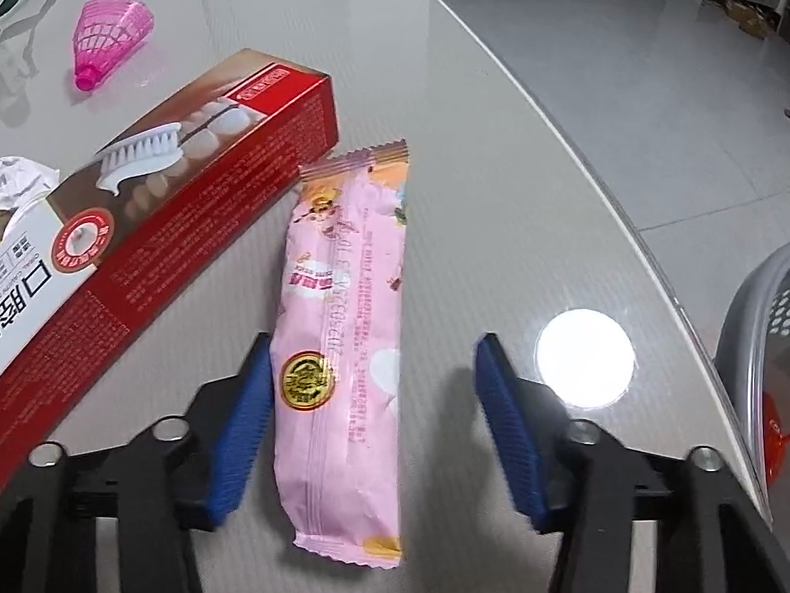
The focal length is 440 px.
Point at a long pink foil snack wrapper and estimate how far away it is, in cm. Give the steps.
Location: (344, 350)
Opposite edges: (270, 354), (399, 356)
Size in the image = sqrt((399 - 270)^2 + (356 - 354)^2) = 129 px
Actual size ≈ 3.3 cm
Depth = focal length * actual size / size in the image = 440 * 3.3 / 129 = 11.3 cm
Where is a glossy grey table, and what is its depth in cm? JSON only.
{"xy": [445, 99], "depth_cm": 20.6}
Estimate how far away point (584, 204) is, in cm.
16.3
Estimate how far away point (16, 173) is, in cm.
16.3
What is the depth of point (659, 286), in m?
0.140
